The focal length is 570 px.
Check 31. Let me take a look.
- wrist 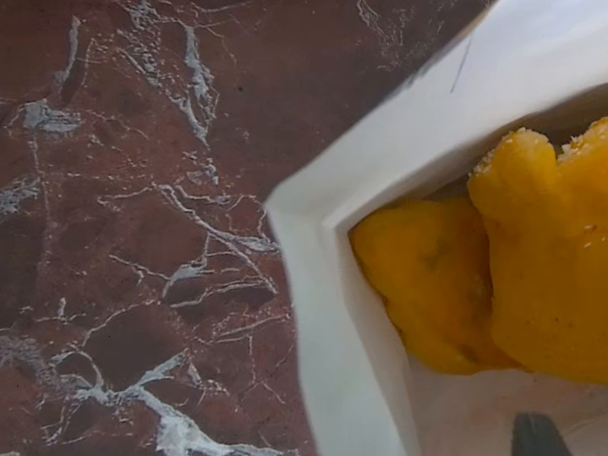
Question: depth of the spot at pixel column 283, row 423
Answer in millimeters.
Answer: 352 millimeters

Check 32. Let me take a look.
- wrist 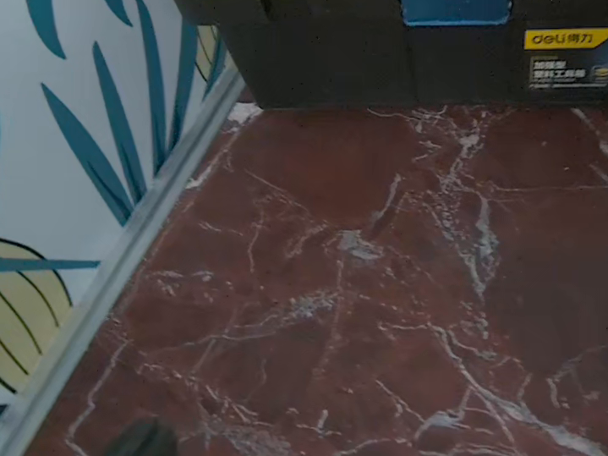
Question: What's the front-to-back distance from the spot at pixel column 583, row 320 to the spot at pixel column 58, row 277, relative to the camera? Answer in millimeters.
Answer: 143 millimeters

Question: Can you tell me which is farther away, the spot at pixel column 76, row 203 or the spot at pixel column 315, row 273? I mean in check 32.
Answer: the spot at pixel column 76, row 203

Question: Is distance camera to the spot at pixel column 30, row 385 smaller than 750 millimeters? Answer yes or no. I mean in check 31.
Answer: yes

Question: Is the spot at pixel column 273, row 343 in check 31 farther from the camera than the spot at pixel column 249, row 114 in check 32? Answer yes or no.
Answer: no

